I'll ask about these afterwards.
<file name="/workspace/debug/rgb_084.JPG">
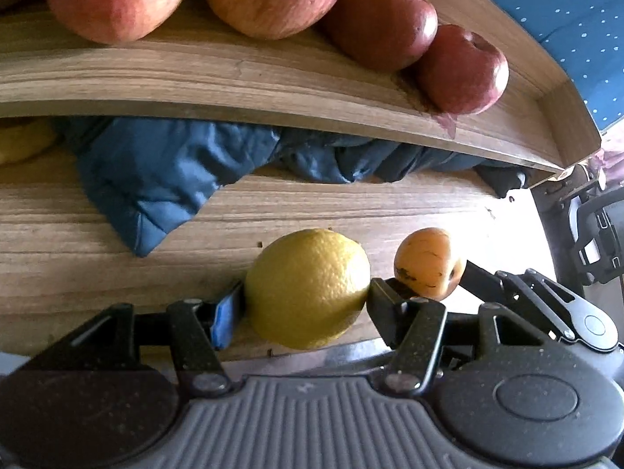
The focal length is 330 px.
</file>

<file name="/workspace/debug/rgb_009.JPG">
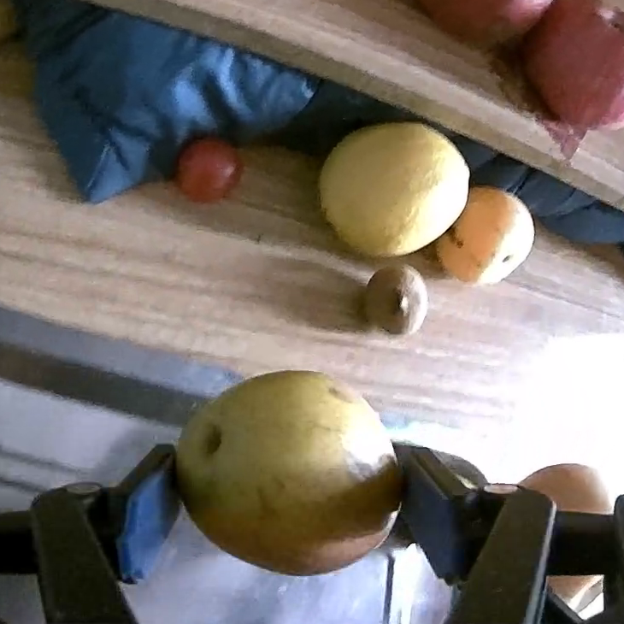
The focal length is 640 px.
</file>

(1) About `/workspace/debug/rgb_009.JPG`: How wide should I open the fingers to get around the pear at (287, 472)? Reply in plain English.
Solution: A gripper closing on the pear at (287, 472) needs an opening of about 0.045 metres.
